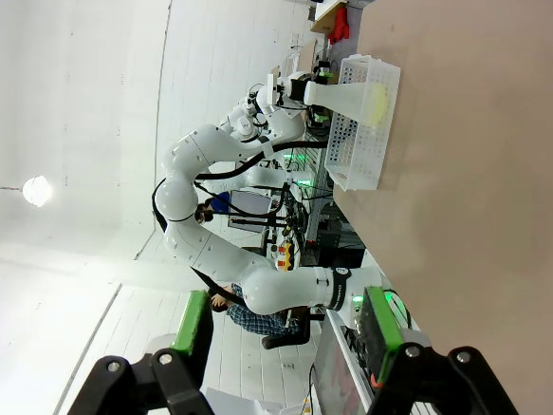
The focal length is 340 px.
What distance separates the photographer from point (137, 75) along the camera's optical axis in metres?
3.753

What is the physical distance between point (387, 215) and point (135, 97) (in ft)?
13.088

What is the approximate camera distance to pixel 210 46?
152.11 inches

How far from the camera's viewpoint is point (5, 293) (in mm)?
2597

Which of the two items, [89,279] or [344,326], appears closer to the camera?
[344,326]

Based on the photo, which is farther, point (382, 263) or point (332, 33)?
point (332, 33)

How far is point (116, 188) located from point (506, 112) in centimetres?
455.8

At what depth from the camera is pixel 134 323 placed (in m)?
2.835

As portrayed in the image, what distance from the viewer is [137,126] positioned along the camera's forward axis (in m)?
3.987

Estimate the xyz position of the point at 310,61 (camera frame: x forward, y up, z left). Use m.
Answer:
(1.612, 0.734, -0.172)

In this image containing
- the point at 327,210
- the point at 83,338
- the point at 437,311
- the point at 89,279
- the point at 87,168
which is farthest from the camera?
the point at 87,168

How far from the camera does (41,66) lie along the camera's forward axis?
10.969 feet

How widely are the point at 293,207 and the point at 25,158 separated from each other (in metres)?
3.773

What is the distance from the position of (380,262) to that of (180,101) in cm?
391.4

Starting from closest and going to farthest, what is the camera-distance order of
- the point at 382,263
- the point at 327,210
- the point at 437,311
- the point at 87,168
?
the point at 437,311, the point at 382,263, the point at 327,210, the point at 87,168

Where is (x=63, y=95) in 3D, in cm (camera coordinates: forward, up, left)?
(357.5, 141.3, 269.0)

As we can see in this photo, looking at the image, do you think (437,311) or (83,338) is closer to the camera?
(437,311)

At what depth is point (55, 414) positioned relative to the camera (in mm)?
1707

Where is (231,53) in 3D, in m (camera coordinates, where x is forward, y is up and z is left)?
(3.968, 1.920, 0.557)

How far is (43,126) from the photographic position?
3630 mm

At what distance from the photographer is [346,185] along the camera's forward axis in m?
0.730

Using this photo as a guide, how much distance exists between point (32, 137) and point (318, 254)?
3950 millimetres

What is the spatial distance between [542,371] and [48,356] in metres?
3.038
